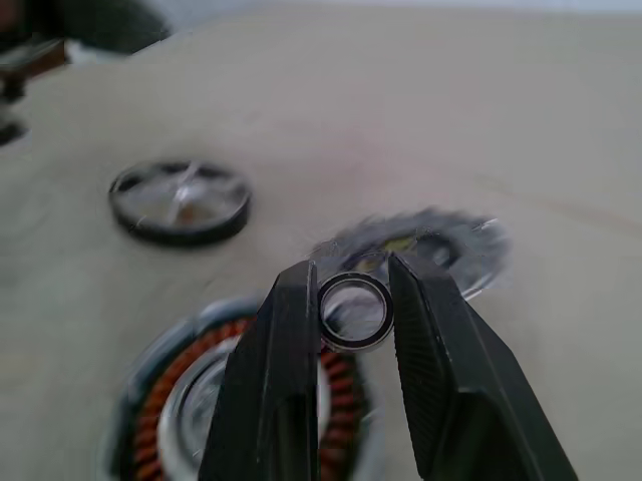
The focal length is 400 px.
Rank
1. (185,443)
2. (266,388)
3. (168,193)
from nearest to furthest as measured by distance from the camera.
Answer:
(266,388) → (185,443) → (168,193)

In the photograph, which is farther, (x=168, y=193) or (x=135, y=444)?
(x=168, y=193)

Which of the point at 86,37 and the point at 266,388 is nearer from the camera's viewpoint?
the point at 266,388

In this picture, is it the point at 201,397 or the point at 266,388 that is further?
the point at 201,397

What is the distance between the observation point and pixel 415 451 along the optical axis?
7.4 cm

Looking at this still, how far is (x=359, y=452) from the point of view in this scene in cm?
12.7

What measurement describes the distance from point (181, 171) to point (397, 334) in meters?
0.223

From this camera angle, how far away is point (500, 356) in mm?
63

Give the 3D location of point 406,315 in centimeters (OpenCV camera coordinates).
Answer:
(1.8, 1.5, 7.9)

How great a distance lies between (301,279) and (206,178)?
0.203 m

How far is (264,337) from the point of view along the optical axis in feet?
0.225

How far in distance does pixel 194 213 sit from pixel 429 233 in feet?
0.453

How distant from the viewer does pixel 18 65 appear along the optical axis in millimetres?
168

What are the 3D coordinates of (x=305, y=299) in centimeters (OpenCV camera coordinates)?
(-0.2, 1.1, 7.6)

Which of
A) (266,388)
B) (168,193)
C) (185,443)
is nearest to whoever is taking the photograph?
(266,388)

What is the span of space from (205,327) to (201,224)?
81mm

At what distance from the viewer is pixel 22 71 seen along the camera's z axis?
17.2 cm

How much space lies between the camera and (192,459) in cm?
12.9

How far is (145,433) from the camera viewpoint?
0.137m

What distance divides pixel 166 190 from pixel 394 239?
0.152m

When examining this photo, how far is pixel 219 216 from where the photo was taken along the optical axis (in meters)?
0.239

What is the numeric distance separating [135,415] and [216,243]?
0.118 metres

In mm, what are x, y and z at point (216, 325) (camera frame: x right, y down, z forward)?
(-43, 36, 168)
